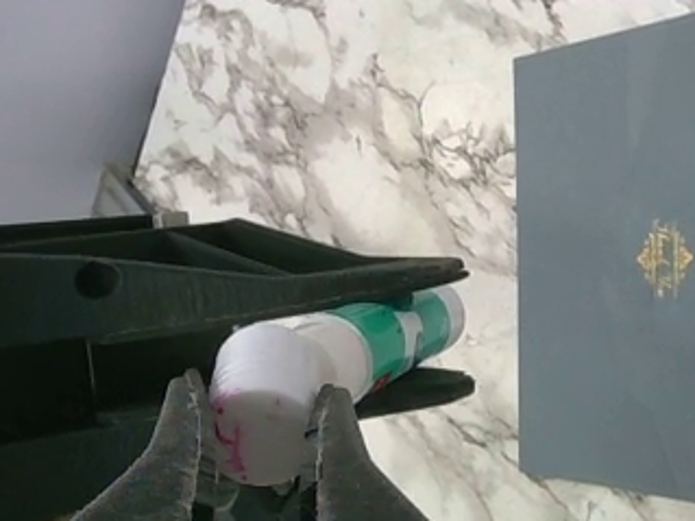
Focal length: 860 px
In this photo, of the spot at pixel (62, 463) and the spot at pixel (179, 437), the more distant one is the spot at pixel (62, 463).
The distance between the camera and the spot at pixel (648, 384) comes out to 15.9 inches.
From the lens, the spot at pixel (595, 253) is about 16.8 inches away.
The z-distance from the camera to the spot at pixel (290, 345) is 5.8 inches.
The camera is separated from the spot at pixel (9, 125) by 29.5 inches.
Seen from the camera, the spot at pixel (561, 3) lies at a depth of 17.6 inches.
